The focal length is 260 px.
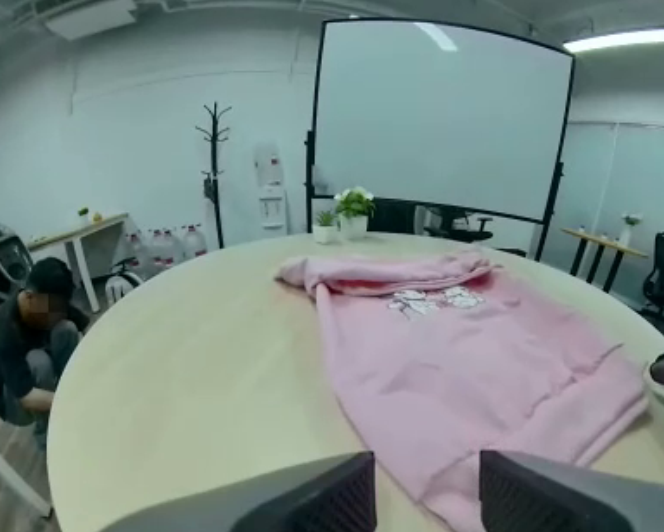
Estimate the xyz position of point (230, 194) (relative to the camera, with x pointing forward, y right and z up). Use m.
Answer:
(2.971, -1.098, 0.779)

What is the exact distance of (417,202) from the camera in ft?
4.072

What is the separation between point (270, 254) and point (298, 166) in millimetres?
2606

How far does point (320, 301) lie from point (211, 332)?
132mm

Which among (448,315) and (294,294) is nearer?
(448,315)

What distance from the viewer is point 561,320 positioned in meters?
0.225

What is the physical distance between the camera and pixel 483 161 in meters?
1.081

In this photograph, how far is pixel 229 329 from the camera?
0.311 metres

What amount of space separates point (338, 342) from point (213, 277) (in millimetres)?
352

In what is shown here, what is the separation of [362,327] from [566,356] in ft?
0.717

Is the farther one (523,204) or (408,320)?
(523,204)

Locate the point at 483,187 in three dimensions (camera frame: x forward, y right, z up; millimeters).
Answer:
(1112, 683, 410)

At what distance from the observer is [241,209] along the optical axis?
3.029 m

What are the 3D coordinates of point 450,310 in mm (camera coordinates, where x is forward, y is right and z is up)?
(309, 150, -54)

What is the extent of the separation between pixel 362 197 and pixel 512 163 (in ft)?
2.747

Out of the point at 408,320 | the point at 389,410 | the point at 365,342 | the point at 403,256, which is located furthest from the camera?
the point at 403,256

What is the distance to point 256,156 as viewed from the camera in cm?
291.3

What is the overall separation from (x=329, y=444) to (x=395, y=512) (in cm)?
6.1

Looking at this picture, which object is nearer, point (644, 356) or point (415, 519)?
point (415, 519)

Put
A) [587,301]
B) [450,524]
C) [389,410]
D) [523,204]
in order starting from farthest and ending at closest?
[523,204], [587,301], [389,410], [450,524]

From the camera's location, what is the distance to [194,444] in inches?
6.13

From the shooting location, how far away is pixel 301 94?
9.300 feet

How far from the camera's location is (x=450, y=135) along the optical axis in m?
1.100
